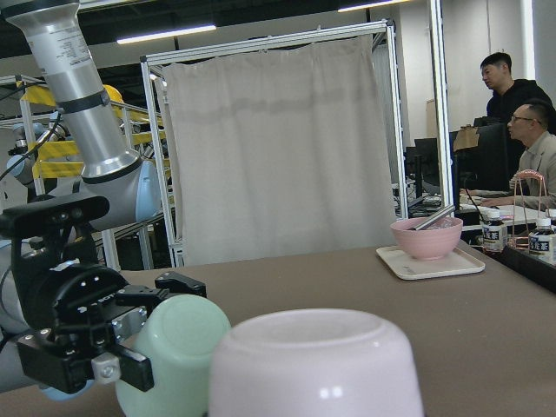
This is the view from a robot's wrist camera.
nearer to lens (the spot at (x=273, y=393) / the spot at (x=379, y=284)): the spot at (x=273, y=393)
the spot at (x=62, y=310) distance from lens: 32 centimetres
farther from lens, the spot at (x=229, y=157) or the spot at (x=142, y=185): the spot at (x=229, y=157)
the spot at (x=379, y=284) / the spot at (x=212, y=286) distance: 47 centimetres
closest to lens, the spot at (x=212, y=286) or the spot at (x=352, y=330): the spot at (x=352, y=330)
